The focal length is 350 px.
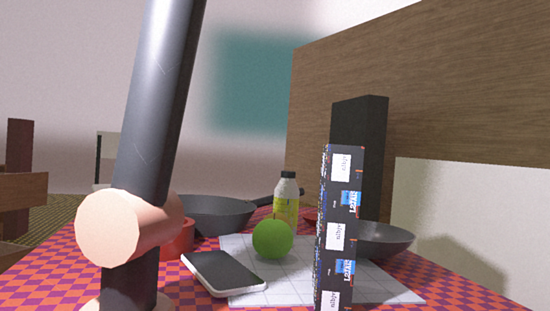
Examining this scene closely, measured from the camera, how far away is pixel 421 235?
3.309ft

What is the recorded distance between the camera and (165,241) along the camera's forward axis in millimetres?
298

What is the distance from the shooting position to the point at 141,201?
0.878ft

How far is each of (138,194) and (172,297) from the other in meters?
0.180

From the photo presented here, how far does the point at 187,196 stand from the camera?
829 mm

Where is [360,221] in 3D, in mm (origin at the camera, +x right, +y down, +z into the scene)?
(173, 132, 696)

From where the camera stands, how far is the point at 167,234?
293 mm

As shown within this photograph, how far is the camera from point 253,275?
0.446 meters

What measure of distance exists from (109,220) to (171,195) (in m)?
0.059

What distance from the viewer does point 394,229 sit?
2.163ft

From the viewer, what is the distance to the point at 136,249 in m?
0.255

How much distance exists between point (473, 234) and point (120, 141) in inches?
33.42

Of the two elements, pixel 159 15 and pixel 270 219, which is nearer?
pixel 159 15

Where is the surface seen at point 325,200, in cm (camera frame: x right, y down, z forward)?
(5.5, 4.8, 37.1)

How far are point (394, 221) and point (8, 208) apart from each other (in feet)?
4.229

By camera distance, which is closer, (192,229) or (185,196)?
(192,229)
